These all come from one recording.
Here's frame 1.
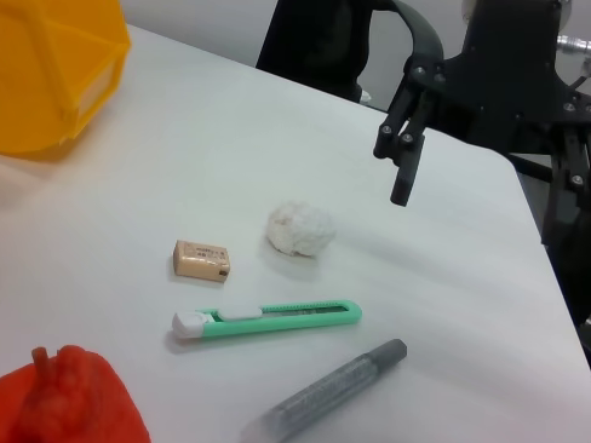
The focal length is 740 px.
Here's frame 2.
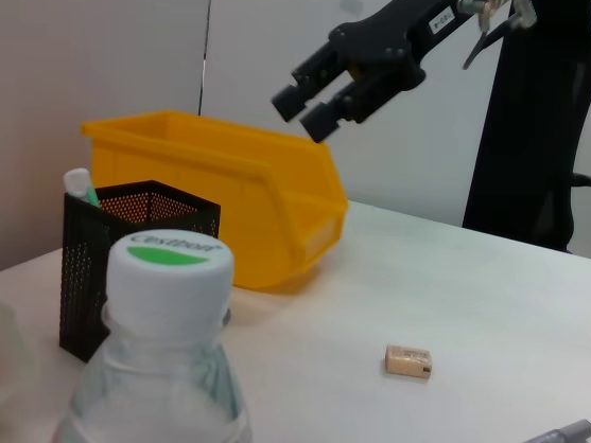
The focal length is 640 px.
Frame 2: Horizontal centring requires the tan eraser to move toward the left.
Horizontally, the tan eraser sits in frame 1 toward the left.
